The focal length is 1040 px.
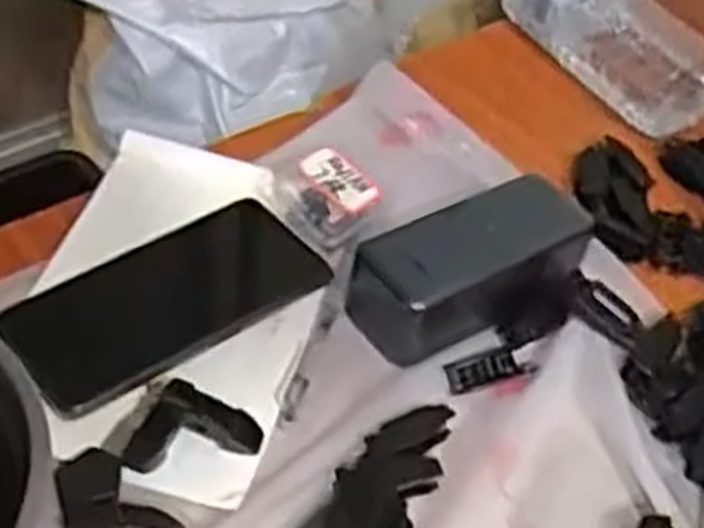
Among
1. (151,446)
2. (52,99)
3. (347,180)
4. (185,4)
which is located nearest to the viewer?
(151,446)

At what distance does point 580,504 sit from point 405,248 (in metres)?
0.151

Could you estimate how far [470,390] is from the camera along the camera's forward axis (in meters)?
0.526

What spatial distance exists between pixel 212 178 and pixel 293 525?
22.0cm

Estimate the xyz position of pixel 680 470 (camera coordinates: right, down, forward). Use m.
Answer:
(0.159, 0.101, 0.518)

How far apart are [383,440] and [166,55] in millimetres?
774

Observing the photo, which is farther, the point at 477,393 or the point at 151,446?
the point at 477,393

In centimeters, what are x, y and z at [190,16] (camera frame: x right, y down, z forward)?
(-17.9, -27.3, 114.6)

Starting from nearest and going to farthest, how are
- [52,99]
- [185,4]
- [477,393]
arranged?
1. [477,393]
2. [185,4]
3. [52,99]

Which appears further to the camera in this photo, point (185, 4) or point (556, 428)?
point (185, 4)

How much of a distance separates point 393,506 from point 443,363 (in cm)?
9.3

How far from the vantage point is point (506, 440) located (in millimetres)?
509

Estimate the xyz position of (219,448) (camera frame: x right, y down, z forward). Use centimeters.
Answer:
(-6.2, 8.7, 48.5)

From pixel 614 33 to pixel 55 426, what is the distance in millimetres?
455

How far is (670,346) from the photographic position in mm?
560

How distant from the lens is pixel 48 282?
540 millimetres

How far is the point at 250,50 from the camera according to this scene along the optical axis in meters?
1.184

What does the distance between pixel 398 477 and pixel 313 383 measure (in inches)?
2.68

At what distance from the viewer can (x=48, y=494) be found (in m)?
0.457

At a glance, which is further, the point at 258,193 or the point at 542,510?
the point at 258,193

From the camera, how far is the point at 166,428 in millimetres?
483

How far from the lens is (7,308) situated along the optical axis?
52.5cm

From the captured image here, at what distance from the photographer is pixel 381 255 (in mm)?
537
